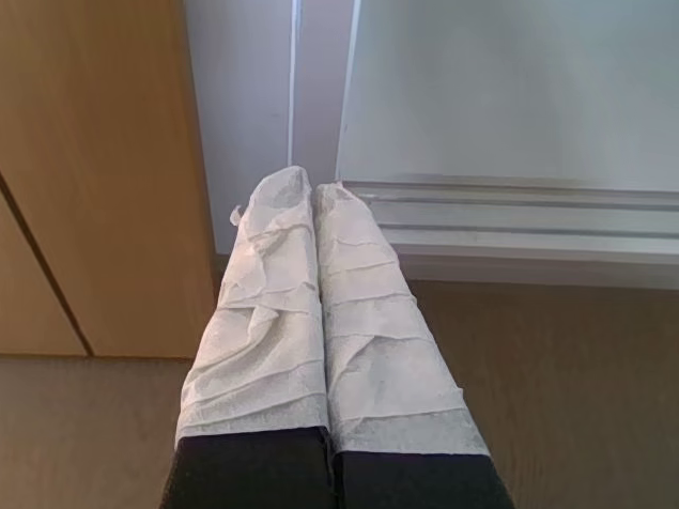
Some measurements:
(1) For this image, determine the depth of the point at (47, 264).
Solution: 617 millimeters
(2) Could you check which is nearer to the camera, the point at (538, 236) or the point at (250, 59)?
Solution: The point at (250, 59)
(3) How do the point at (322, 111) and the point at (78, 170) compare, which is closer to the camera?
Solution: The point at (78, 170)
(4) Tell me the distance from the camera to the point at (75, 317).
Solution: 697 millimeters
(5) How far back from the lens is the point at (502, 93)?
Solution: 1009 millimeters
